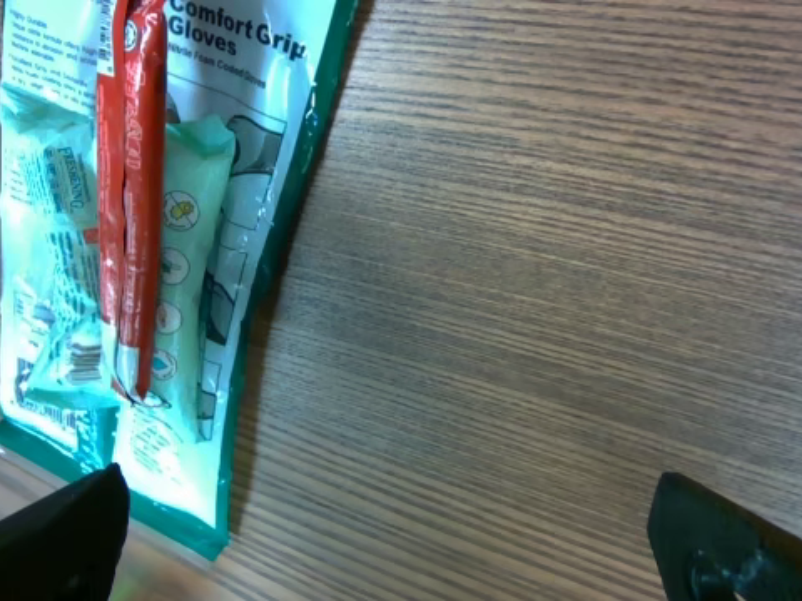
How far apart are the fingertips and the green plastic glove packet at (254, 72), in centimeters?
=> Roughly 13.6 centimeters.
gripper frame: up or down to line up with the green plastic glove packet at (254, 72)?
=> Up.
